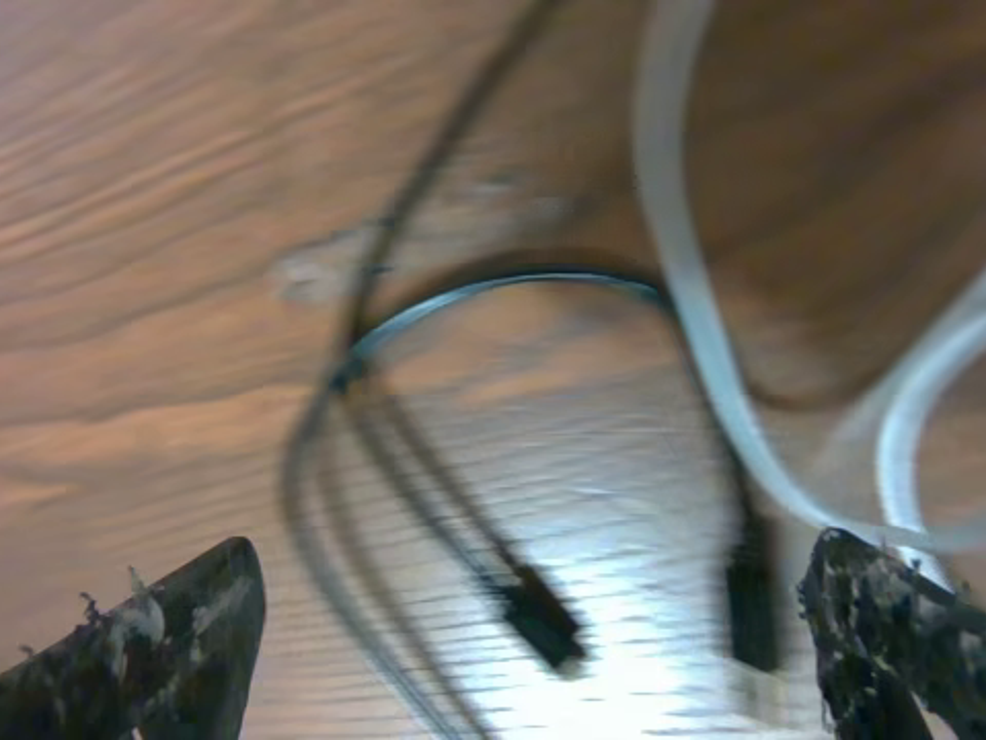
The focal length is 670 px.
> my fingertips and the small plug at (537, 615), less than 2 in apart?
no
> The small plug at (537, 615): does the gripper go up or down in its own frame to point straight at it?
down
